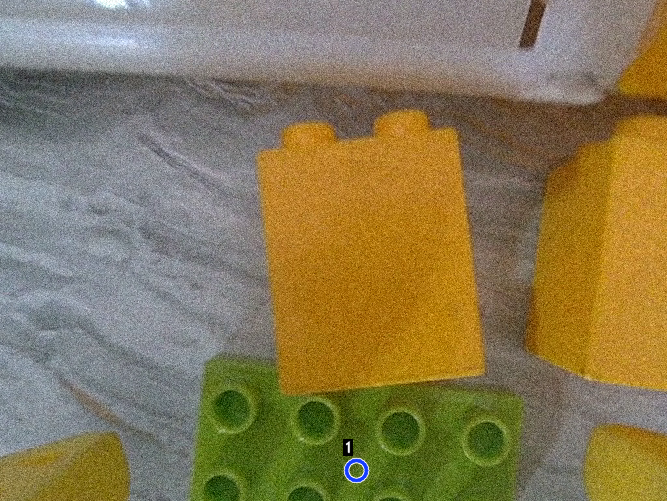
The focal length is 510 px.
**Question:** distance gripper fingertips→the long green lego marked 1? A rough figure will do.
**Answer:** About 6 mm

